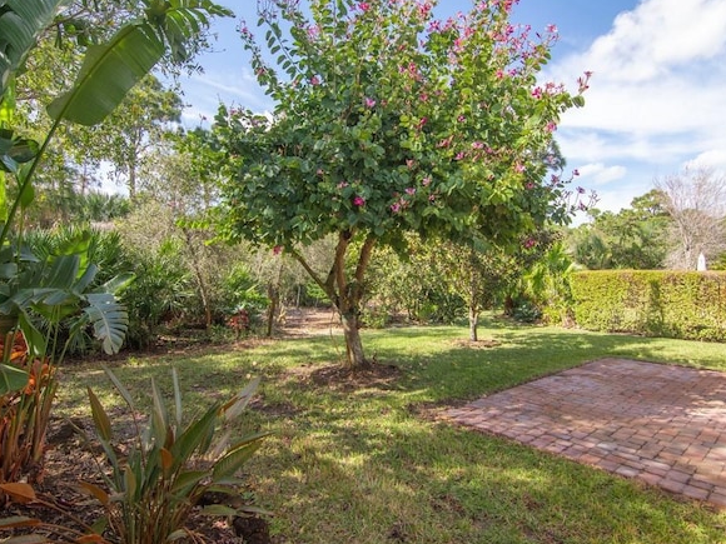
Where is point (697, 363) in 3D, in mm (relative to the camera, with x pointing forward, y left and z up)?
(8643, -6806, -1851)

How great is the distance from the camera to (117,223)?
1044cm

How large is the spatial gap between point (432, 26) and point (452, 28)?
28cm

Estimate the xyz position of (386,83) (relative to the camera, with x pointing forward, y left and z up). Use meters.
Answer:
(5.06, -0.28, 2.33)

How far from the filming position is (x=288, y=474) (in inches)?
139

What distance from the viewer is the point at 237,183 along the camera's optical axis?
5141 mm

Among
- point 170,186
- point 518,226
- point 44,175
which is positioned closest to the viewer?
point 518,226

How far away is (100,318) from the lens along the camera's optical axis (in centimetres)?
242

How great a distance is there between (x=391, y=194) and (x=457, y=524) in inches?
136

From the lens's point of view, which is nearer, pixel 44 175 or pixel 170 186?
pixel 44 175

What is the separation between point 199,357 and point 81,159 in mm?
4359

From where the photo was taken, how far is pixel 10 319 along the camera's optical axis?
245cm

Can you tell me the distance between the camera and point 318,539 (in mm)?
2686

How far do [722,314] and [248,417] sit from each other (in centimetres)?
1279

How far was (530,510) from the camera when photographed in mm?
3110

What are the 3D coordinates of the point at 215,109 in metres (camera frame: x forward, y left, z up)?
(5.23, 1.90, 2.10)

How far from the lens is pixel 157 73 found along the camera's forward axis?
6.95 meters

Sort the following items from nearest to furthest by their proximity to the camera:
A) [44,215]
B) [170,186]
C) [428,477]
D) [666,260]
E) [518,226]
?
[428,477] → [518,226] → [170,186] → [44,215] → [666,260]

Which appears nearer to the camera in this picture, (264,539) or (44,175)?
(264,539)

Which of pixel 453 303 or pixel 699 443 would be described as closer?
pixel 699 443

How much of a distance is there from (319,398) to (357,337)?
4.89 ft

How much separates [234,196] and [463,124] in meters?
3.08

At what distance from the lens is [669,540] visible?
2.81 meters
